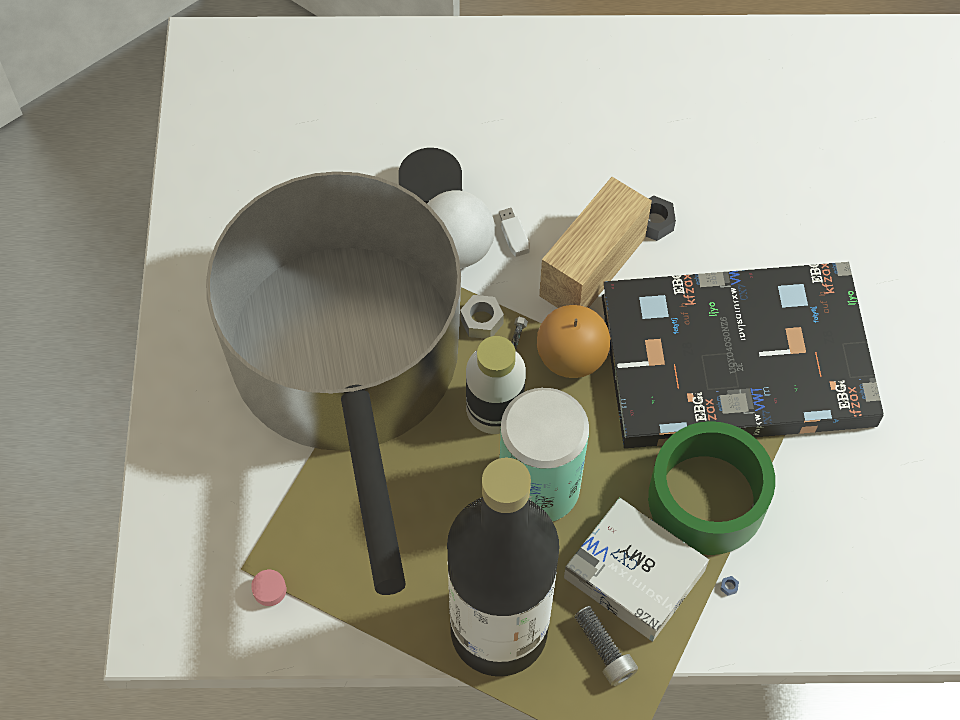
[request] Which one is more distant from the lens: the can seen at (547, 446) or the point at (408, 263)?
[reply] Probably the point at (408, 263).
[request] depth of the block seen at (595, 246)
[reply] Depth: 1.34 m.
[request] Give the depth of the point at (886, 283) relative to the camera.
[reply] About 1.40 m.
[request] How far does the bolt seen at (518, 330) lie from the point of view of this shot?
[reply] 1.37 m, roughly.
